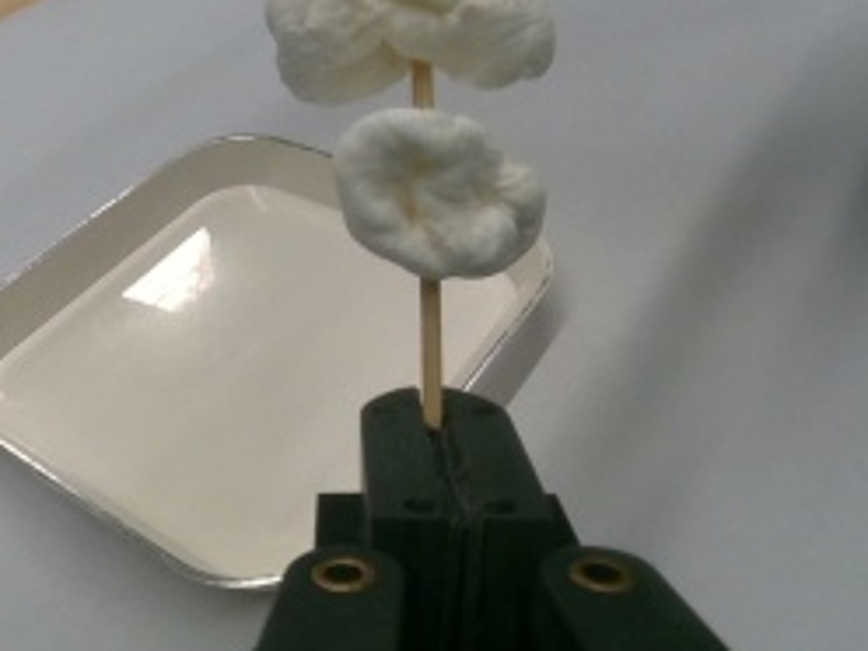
Q: For a robot that picked up the tray at pixel (166, 365), which way would it carry it to reach the white marshmallow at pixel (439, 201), left or right in the frame?
A: Right.
Q: The tray at pixel (166, 365) is the goal: which vertical direction on screen gets the white marshmallow there?
A: Down.
Q: In terms of width, is the white marshmallow smaller than 0.03 metres? Reply YES or NO.
A: YES.
Q: When the white marshmallow is moved over to the tray at pixel (166, 365), does it end up farther from the camera or closer to it?
A: Farther.
